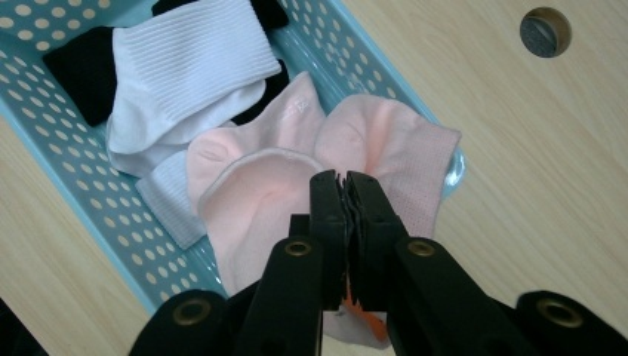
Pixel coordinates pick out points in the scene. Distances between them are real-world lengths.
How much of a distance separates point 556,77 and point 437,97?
114mm

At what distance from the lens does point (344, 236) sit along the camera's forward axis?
0.080 meters

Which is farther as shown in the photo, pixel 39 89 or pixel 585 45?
pixel 585 45

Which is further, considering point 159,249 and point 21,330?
point 21,330

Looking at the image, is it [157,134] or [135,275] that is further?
[157,134]

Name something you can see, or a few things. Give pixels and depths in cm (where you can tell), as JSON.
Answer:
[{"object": "pink sock", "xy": [259, 206]}, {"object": "light blue perforated basket", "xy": [89, 178], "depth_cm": 21.8}]

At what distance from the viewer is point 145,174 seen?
268 millimetres

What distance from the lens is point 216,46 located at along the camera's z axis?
241 mm

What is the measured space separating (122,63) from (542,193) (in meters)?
0.361

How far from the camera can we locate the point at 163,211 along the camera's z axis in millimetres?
258

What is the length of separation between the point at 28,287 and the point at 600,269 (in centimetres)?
49.1

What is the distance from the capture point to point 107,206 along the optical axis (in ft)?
0.698

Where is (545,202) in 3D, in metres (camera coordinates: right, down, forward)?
(0.208, 0.022, 0.286)

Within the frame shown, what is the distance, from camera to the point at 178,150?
26.7cm

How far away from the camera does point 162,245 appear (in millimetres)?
242

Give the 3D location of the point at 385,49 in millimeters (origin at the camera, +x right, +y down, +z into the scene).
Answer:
(66, -116, 292)

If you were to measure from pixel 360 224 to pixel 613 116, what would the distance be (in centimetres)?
34.4

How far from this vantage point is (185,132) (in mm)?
261
